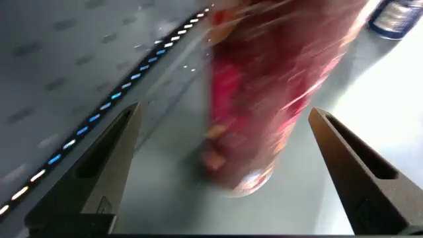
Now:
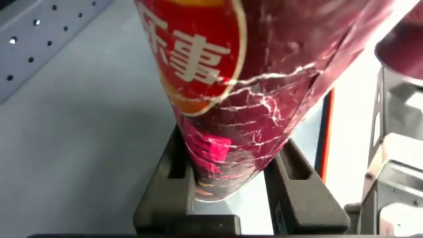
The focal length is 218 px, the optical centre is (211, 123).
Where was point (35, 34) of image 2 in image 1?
[160, 101]
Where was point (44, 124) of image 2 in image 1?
[170, 198]
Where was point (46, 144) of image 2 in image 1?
[174, 223]
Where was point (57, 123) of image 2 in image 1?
[183, 198]
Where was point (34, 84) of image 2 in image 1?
[155, 150]
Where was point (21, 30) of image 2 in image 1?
[152, 99]
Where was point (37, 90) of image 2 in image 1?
[159, 158]
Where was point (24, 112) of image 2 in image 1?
[149, 182]
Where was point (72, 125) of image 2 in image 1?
[198, 202]
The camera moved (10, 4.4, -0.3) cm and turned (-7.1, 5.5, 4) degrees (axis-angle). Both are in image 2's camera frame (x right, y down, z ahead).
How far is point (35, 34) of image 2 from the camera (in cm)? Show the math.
Match in image 1: (160, 101)
Lens distortion: small
Without the rotation = (160, 101) rotated by (7.1, -5.5, -4) degrees = (134, 77)
Shift in x = 134 - 35 = 99 px
Pixels from centre = 134 - 211 = -77 px
Depth = (focal length * move right - pixels from centre * move ahead) / shift = (218 * 10 - (-77) * (-0.3)) / 99 = (2180 - 23.1) / 99 = 2156.9 / 99 = 21.8 cm
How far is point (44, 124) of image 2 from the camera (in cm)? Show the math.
Match in image 1: (170, 198)
Lens distortion: small
Without the rotation = (170, 198) rotated by (7.1, -5.5, -4) degrees = (154, 173)
Shift in x = 154 - 44 = 110 px
Pixels from centre = 154 - 211 = -57 px
Depth = (focal length * move right - pixels from centre * move ahead) / shift = (218 * 10 - (-57) * (-0.3)) / 110 = (2180 - 17.1) / 110 = 2162.9 / 110 = 19.7 cm
